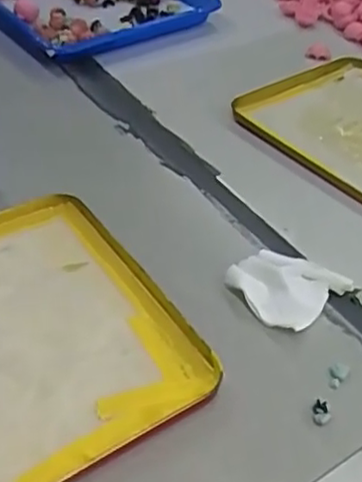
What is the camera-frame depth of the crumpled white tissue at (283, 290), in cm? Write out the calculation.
Opposite edges: (225, 274), (357, 287)
Physical size across the view ≈ 10.0 cm
Size in the image = √((357 - 225)² + (287 - 274)²) = 133 px
Focal length ≈ 670 px
Distance from the camera = focal length · physical size / size in the image = 670 · 10.0 / 133 = 50.4 cm
